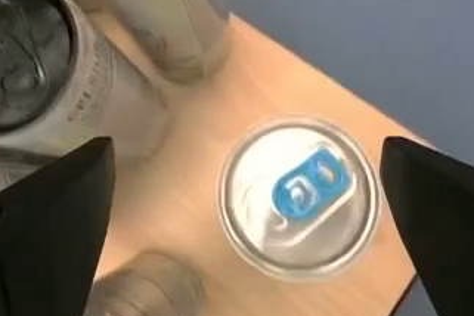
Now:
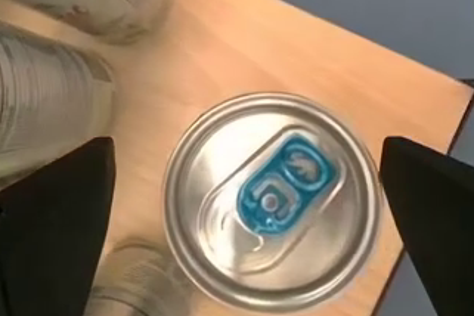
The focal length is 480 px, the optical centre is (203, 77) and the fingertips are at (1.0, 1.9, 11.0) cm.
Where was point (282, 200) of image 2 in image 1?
[306, 195]
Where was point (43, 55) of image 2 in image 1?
[131, 69]
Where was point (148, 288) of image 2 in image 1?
[161, 289]
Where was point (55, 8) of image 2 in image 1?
[150, 36]
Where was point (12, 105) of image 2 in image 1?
[111, 97]
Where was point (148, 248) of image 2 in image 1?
[167, 256]
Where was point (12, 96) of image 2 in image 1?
[113, 91]
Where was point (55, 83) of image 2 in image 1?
[138, 92]
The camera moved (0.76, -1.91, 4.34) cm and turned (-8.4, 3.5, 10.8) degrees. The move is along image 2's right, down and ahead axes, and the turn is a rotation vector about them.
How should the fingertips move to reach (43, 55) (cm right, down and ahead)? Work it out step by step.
In image 1: (131, 69)
Lens distortion: small
Corrected for the turn = (131, 69) rotated by (8.4, -3.5, -10.8) degrees = (93, 15)
Parallax in x = 93 − 43 = 50 px
Pixels from centre = 93 − 203 = -110 px
Depth = (focal length × move right − pixels from centre × move ahead) / parallax = (480 × 0.76 − (-110) × 4.34) / 50 = (364.8 − (-477.4)) / 50 = 842.2 / 50 = 16.8 cm
Right of the camera = (x − centre x) × depth / focal length = (43 − 203) × 16.8 / 480 = -5.6 cm
Down from the camera = (y − centre y) × depth / focal length = (55 − 77) × 16.8 / 480 = -0.8 cm
From the fingertips = (right, down, depth) − fingertips = (-5.6, -0.8, 16.8) − (1.0, 1.9, 11.0) = (-6.6, -2.7, 5.8) cm
Between the fingers? no
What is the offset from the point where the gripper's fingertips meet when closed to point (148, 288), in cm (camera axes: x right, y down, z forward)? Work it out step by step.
In image 1: (161, 289)
Lens distortion: small
Corrected for the turn = (161, 289) rotated by (8.4, -3.5, -10.8) degrees = (167, 217)
Parallax in y = 217 − 288 = -71 px
Pixels from centre = 217 − 77 = 140 px
Depth = (focal length × move down − pixels from centre × move ahead) / parallax = (480 × (-1.91) − 140 × 4.34) / (-71) = (-916.8 − 607.6) / (-71) = -1524.4 / (-71) = 21.5 cm
Right of the camera = (x − centre x) × depth / focal length = (148 − 203) × 21.5 / 480 = -2.5 cm
Down from the camera = (y − centre y) × depth / focal length = (288 − 77) × 21.5 / 480 = 9.5 cm
From the fingertips = (right, down, depth) − fingertips = (-2.5, 9.5, 21.5) − (1.0, 1.9, 11.0) = (-3.5, 7.6, 10.5) cm
Between the fingers? no
